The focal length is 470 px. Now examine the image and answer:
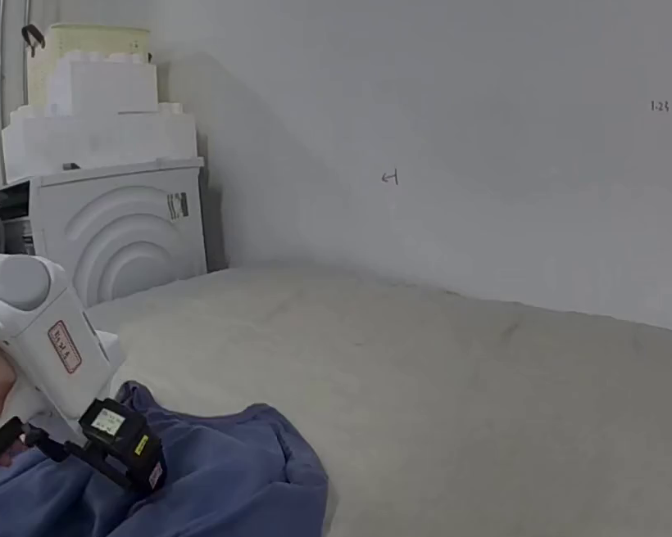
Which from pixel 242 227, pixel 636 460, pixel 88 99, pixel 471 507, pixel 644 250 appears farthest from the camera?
pixel 242 227

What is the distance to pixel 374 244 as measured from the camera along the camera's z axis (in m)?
1.243

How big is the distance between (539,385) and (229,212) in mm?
1213

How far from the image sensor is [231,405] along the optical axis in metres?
0.512

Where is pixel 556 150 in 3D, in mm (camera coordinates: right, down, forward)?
(473, -277, 942)

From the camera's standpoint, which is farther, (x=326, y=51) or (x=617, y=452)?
(x=326, y=51)

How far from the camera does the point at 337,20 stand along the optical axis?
1.188m

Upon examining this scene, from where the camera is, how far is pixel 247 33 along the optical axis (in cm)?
136.4

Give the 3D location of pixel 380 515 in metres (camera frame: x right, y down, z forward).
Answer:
(0.035, 0.190, 0.325)

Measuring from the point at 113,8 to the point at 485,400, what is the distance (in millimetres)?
2138

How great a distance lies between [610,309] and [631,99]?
46.3cm

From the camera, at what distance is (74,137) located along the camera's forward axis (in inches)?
42.68

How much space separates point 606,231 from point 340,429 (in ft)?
2.548

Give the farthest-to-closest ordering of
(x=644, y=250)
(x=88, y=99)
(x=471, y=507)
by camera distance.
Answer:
(x=88, y=99), (x=644, y=250), (x=471, y=507)

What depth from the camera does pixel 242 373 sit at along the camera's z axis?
597 mm

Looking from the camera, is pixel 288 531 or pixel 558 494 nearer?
pixel 288 531

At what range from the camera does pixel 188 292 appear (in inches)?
41.31

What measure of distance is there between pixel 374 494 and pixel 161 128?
128.4 centimetres

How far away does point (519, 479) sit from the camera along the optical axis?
0.357 m

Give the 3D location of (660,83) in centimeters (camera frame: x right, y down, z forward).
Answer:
(65.9, -42.2, 78.5)

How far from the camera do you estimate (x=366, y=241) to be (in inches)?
49.45

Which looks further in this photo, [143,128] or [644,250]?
[143,128]

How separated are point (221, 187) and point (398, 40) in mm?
748
